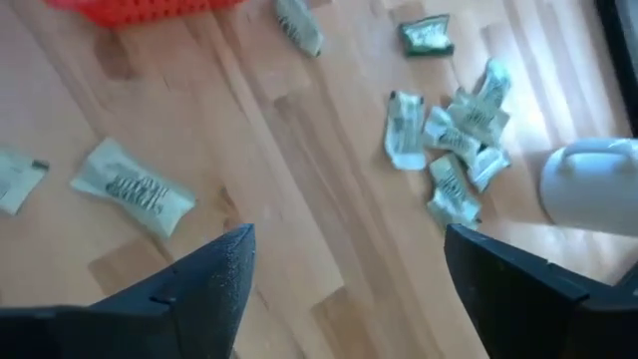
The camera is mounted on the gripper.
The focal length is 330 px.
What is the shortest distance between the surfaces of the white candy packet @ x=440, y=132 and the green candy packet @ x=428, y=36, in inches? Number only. 1.7
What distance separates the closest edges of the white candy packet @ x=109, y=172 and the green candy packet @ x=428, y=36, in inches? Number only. 7.7
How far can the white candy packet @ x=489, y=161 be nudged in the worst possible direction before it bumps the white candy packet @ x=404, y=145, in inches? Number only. 2.0
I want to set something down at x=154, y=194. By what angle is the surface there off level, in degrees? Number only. 19
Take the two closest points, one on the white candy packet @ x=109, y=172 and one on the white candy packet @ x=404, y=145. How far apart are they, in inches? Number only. 5.7
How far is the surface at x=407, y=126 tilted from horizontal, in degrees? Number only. 4
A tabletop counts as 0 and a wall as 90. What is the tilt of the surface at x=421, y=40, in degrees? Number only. 3
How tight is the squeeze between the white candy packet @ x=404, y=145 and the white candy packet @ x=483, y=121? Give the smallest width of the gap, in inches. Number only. 1.0
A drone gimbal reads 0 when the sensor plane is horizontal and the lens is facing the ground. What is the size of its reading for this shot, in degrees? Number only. 21
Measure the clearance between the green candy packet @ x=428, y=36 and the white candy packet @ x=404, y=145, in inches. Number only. 1.3
